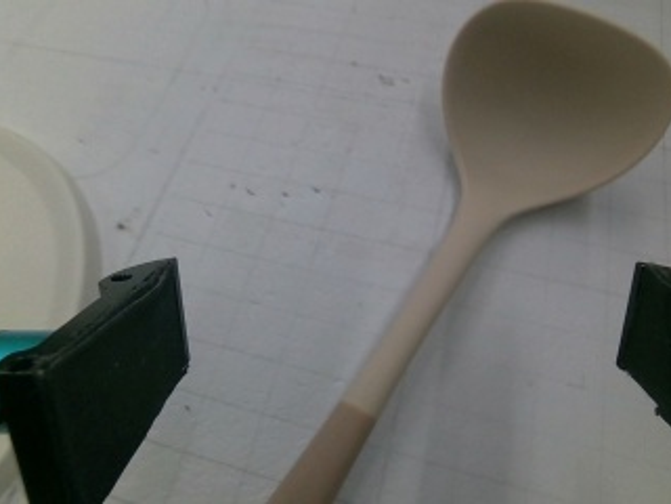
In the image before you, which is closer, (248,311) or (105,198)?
(248,311)

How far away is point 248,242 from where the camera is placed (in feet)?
0.67

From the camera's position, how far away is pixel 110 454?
0.220ft

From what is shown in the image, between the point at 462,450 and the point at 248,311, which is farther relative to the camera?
the point at 248,311

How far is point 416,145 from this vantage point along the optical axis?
21.8cm

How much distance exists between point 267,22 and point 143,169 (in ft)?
0.37

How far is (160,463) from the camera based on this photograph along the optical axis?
170 millimetres

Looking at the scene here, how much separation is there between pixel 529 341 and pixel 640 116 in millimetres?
102

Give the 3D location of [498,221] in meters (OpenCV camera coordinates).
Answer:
(0.071, -0.013, 0.196)

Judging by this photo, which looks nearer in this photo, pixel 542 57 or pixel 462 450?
pixel 462 450

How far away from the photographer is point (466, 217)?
198mm

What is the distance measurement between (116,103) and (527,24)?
0.675 ft

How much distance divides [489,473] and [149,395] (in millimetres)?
130

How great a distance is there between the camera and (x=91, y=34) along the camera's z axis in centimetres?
27.0

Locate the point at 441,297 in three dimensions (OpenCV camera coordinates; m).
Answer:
(0.044, 0.018, 0.185)

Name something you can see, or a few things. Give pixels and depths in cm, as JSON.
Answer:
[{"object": "handle", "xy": [326, 458], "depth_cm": 15.7}]

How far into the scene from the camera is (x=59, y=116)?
0.805 feet

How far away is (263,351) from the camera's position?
0.602 ft
